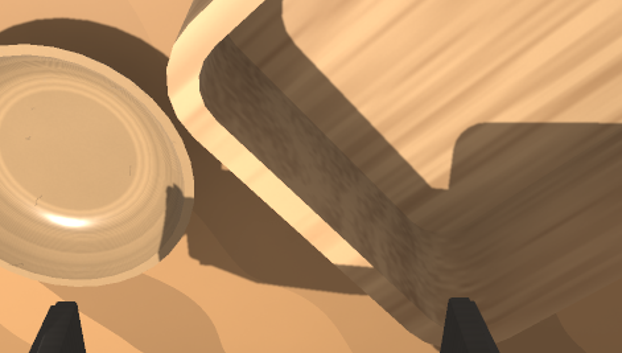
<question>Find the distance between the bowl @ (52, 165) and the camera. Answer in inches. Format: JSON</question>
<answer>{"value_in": 8.8}</answer>
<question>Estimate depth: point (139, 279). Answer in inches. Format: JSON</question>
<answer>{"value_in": 10.0}</answer>
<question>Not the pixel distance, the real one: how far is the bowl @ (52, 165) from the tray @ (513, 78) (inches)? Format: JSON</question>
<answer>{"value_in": 5.6}</answer>
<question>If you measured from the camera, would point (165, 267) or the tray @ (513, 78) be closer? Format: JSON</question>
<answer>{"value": "tray @ (513, 78)"}</answer>
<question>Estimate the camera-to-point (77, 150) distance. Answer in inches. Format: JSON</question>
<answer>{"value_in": 8.7}</answer>
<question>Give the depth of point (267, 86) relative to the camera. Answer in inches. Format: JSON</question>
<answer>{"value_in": 8.0}</answer>
